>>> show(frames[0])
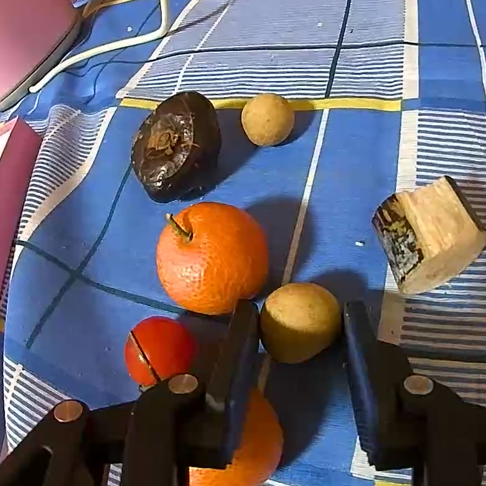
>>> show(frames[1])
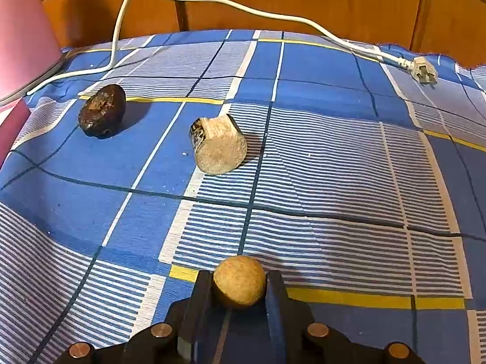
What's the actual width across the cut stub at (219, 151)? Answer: Around 3.2 centimetres
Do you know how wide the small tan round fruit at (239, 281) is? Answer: Around 2.2 centimetres
